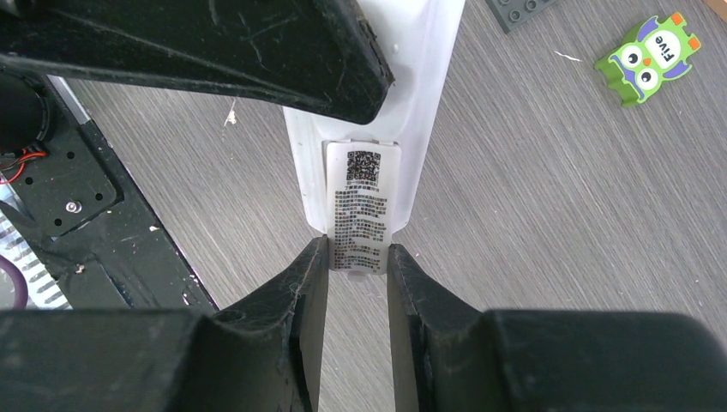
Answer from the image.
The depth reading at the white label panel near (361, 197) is 12.7 cm.
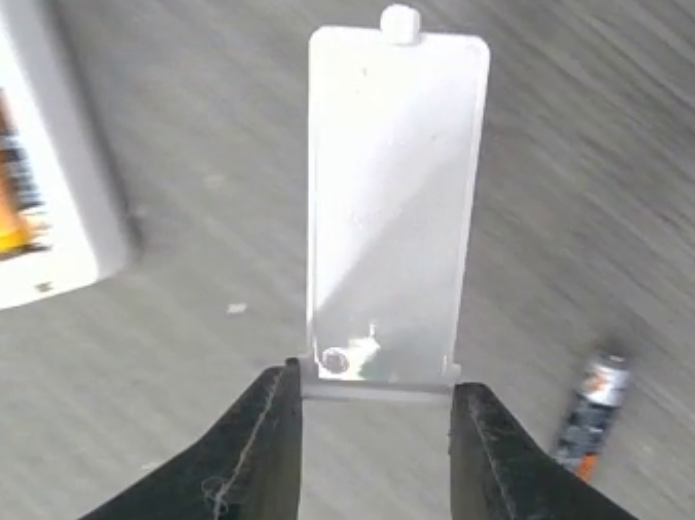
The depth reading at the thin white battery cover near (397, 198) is 12.9 cm.
